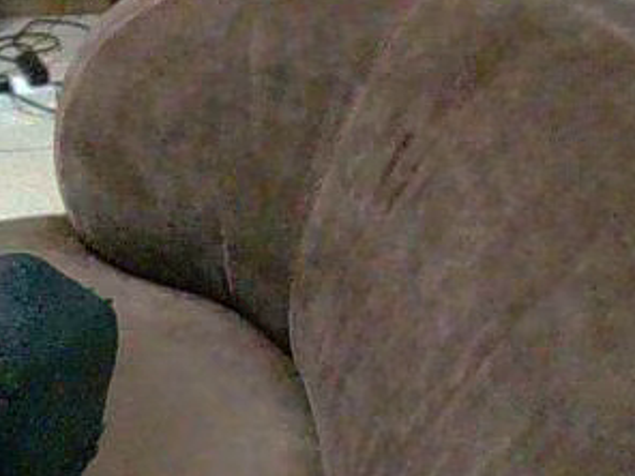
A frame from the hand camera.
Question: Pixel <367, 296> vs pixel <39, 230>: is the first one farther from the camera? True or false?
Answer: false

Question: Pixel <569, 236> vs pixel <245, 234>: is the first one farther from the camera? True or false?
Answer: false

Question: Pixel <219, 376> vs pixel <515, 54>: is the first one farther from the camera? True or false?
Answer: true

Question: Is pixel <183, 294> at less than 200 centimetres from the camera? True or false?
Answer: true

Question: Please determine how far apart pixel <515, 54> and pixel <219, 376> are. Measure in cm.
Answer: 33.9 centimetres

